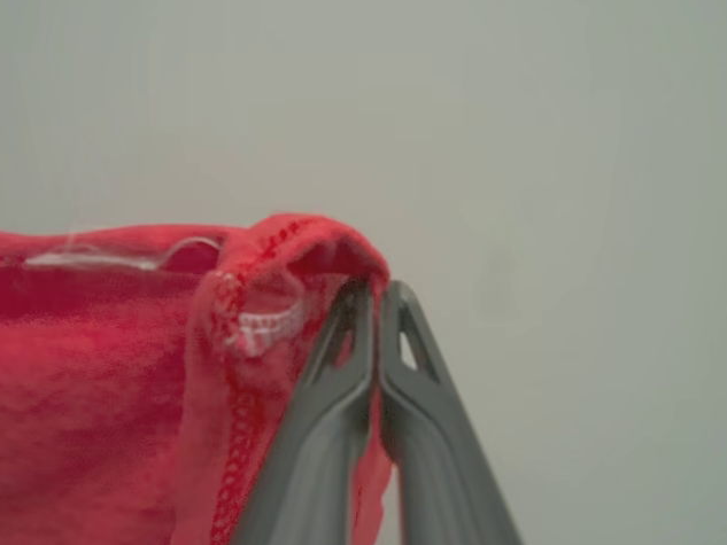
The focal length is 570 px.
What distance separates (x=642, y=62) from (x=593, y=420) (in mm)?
205

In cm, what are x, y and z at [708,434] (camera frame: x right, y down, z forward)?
(19.2, 9.0, 31.8)

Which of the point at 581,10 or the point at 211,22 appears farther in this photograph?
the point at 211,22

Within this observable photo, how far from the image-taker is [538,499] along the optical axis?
1.162ft

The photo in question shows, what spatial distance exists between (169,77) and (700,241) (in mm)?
333

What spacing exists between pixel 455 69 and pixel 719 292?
187mm

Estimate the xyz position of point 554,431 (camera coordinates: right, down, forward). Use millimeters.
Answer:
(115, 97, 347)

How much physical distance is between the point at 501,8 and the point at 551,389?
0.224 m

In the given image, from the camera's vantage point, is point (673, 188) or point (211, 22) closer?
point (673, 188)

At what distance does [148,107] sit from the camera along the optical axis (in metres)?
0.372

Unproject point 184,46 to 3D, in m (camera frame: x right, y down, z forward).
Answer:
(-0.116, -0.146, 0.356)

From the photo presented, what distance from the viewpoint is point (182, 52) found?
35.7 centimetres

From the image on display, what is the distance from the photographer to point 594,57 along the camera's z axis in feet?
0.985

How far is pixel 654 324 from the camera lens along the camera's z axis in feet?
1.044

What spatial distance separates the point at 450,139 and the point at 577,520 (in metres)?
0.244

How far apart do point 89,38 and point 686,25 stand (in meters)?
0.361

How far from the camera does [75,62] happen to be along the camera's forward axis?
1.217 feet

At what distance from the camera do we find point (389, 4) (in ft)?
1.053

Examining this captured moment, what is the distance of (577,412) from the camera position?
343mm

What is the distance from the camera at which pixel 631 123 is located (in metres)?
0.301

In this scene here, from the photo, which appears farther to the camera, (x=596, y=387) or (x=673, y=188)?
(x=596, y=387)
